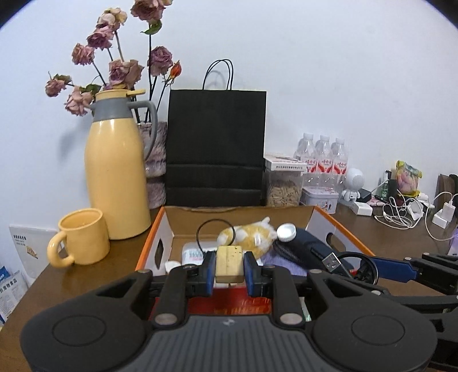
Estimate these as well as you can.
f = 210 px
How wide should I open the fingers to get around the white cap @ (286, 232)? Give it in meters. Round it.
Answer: 0.03 meters
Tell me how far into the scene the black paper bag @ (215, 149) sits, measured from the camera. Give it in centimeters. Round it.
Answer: 53 centimeters
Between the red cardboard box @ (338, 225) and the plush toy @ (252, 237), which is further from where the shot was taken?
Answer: the red cardboard box
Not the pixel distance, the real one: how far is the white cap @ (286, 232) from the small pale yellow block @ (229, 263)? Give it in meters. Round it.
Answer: 0.20 meters
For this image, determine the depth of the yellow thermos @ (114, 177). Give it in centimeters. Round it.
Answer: 37 centimeters
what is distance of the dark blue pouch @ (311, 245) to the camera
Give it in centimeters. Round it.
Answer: 28 centimeters
